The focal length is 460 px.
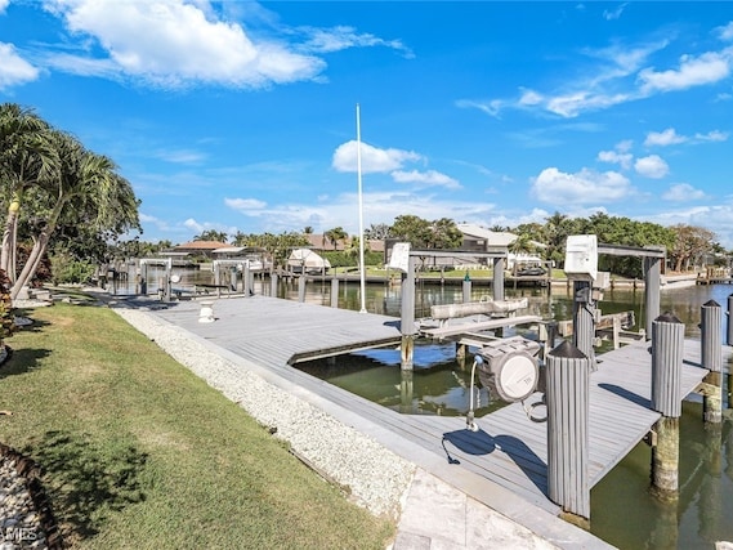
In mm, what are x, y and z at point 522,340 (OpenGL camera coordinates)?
(1556, -657, -4594)

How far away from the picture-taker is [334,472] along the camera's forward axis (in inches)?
183

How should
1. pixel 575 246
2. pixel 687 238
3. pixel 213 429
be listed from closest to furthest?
pixel 213 429, pixel 575 246, pixel 687 238

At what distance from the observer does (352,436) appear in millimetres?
5525

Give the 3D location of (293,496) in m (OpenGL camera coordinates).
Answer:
(-0.63, -1.89, -3.91)

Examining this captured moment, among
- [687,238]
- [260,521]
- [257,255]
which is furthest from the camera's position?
[687,238]

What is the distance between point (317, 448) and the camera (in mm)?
5192

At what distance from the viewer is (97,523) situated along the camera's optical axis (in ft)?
10.2

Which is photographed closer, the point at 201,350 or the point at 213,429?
the point at 213,429

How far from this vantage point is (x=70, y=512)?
319cm

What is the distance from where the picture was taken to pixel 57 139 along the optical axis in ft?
40.6

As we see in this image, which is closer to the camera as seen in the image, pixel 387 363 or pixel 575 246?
pixel 575 246

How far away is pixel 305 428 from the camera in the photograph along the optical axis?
577 cm

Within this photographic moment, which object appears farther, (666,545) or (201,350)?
(201,350)

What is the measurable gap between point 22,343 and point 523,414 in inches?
308

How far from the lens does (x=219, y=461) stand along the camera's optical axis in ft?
14.1

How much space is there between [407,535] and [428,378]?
25.3 feet

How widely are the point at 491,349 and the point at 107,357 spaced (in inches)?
248

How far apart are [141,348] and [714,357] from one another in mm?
10580

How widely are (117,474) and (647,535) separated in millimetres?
5241

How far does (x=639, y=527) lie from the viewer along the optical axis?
196 inches

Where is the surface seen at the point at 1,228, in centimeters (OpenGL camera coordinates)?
(-1973, 250, -2457)

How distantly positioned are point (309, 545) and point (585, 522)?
234 cm
